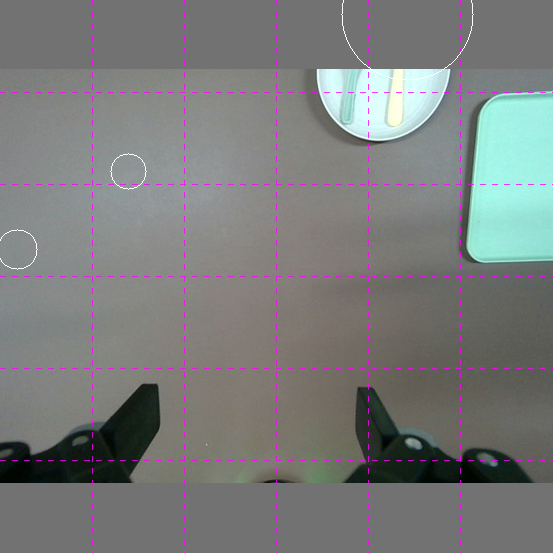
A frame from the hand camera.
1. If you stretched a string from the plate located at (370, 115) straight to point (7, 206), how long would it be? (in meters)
0.632 m
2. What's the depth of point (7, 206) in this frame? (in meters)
Point (7, 206) sits about 0.575 m away.
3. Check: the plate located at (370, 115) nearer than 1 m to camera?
Yes
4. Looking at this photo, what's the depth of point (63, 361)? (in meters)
0.638 m, roughly.
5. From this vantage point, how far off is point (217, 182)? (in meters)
About 0.561 m.
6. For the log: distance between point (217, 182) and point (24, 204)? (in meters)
Looks like 0.340 m.
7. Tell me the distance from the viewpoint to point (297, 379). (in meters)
About 0.637 m from the camera.
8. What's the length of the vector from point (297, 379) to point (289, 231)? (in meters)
About 0.281 m, straight-line.
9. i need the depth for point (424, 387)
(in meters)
I'd estimate 0.635 m.
